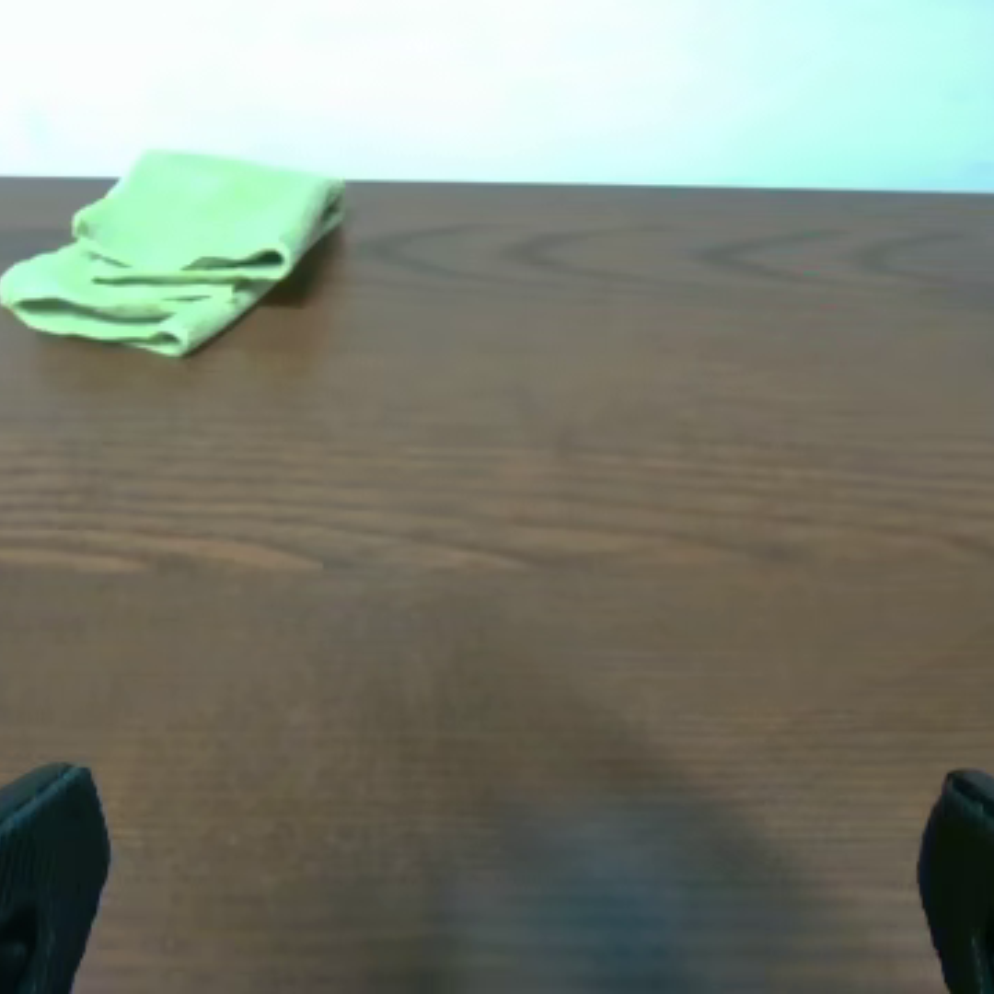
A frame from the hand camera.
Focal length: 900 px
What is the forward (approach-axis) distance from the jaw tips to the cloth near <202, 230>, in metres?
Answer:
0.396 metres
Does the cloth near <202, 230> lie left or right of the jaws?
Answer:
left
